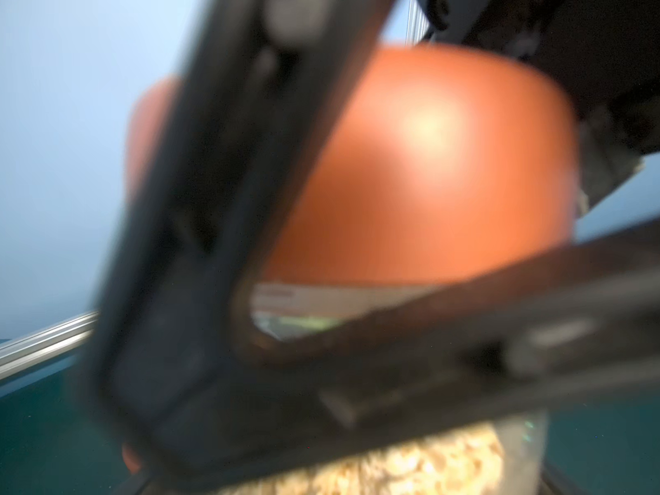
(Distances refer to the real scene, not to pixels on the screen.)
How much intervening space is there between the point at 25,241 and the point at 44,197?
57 millimetres

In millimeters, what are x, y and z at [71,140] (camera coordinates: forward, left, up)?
(357, 308, 119)

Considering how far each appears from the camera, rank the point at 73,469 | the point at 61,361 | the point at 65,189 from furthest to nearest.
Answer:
the point at 61,361, the point at 65,189, the point at 73,469

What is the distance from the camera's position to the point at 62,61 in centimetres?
33.3

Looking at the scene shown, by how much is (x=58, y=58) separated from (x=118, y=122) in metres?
0.069

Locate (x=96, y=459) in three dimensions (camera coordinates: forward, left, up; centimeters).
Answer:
(32.3, 27.4, -23.4)

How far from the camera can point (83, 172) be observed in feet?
1.230

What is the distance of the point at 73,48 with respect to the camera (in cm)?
33.5

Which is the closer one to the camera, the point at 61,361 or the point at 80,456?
the point at 80,456

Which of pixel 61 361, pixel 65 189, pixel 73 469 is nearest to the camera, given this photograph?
pixel 73 469

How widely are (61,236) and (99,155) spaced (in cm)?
11.1

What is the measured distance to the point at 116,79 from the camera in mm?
366

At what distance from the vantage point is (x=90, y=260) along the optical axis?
1.347 ft

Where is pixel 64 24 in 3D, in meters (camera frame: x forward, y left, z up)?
(0.326, 0.279, 0.220)

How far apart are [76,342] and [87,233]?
0.478 feet

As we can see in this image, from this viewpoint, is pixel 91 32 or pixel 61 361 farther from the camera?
pixel 61 361

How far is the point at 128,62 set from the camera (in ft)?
1.205

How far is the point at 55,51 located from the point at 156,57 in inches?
3.79

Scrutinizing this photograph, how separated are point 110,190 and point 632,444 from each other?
76.3 cm

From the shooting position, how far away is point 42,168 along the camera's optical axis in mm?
349

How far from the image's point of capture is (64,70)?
13.22 inches

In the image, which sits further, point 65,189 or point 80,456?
point 65,189

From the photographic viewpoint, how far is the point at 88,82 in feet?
1.152
